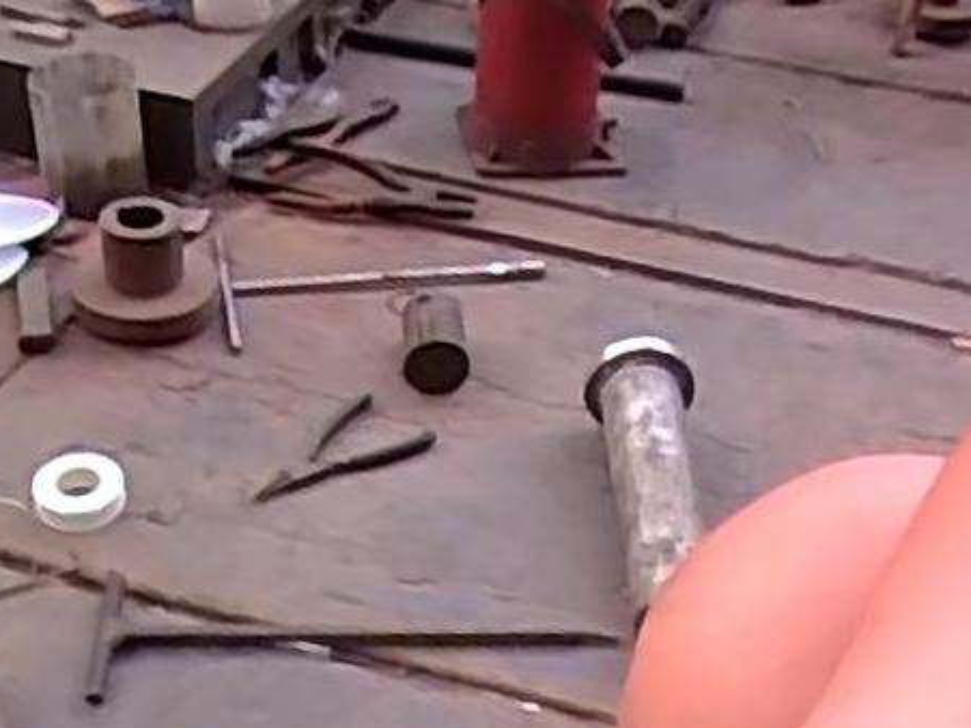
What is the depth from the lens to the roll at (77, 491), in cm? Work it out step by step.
Opposite edges: (28, 493), (127, 493)
Actual span parallel to the image plane ≈ 7.2 cm
Span in pixels = 127 - 28 = 99 px
Focal length ≈ 1480 px
Depth = focal length × actual span / span in pixels = 1480 × 7.2 / 99 = 107.6 cm
